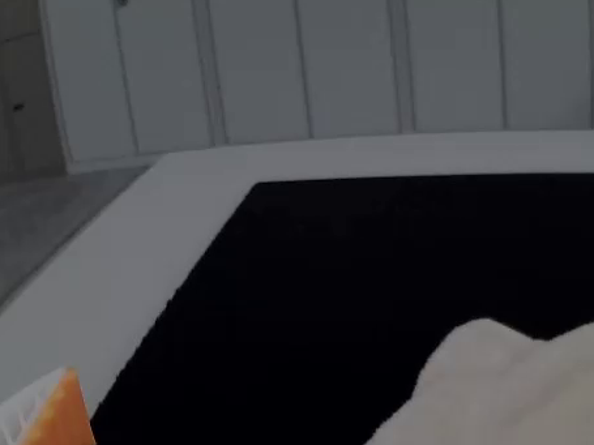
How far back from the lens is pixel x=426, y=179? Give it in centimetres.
86.9 cm
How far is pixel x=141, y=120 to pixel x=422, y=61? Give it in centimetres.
156.4 cm
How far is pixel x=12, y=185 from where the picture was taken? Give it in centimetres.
418.5 cm
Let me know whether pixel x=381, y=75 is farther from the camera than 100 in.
yes
